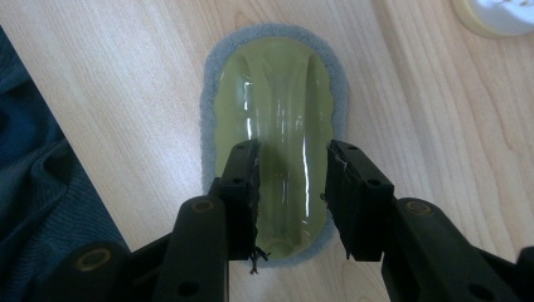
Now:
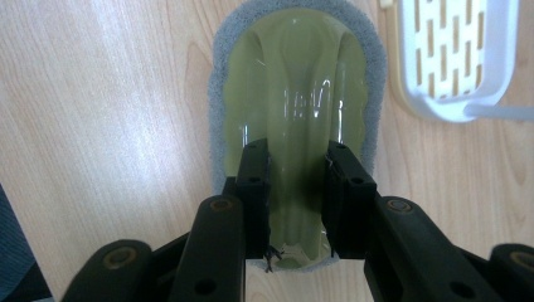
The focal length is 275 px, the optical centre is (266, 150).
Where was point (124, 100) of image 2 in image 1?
[184, 82]
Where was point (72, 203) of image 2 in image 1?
[154, 192]
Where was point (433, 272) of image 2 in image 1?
on the gripper
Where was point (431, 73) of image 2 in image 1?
out of view
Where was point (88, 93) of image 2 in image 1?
[152, 83]
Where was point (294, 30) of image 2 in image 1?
moved
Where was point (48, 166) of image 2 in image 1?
[128, 160]
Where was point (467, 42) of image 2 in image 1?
out of view
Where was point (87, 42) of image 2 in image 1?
[144, 34]
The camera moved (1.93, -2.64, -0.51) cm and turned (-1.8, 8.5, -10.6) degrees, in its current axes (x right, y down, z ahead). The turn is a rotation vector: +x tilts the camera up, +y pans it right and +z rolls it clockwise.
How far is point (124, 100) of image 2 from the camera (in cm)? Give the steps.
In image 1: (184, 82)
Lens distortion: small
Corrected for the turn = (184, 82) rotated by (1.8, -8.5, 10.6) degrees = (152, 50)
Shift in y = 50 − 100 = -50 px
Pixels from centre = 50 − 150 = -100 px
Depth = (focal length × move down − pixels from centre × move ahead) ÷ shift = (275 × (-2.64) − (-100) × (-0.51)) ÷ (-50) = (-726 − 51) ÷ (-50) = -777 ÷ (-50) = 15.5 cm
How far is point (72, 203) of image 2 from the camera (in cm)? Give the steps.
In image 1: (154, 192)
Lens distortion: small
Corrected for the turn = (154, 192) rotated by (1.8, -8.5, 10.6) degrees = (98, 159)
Shift in y = 159 − 203 = -44 px
Pixels from centre = 159 − 150 = 9 px
Depth = (focal length × move down − pixels from centre × move ahead) ÷ shift = (275 × (-2.64) − 9 × (-0.51)) ÷ (-44) = (-726 − (-4.59)) ÷ (-44) = -721.41 ÷ (-44) = 16.4 cm
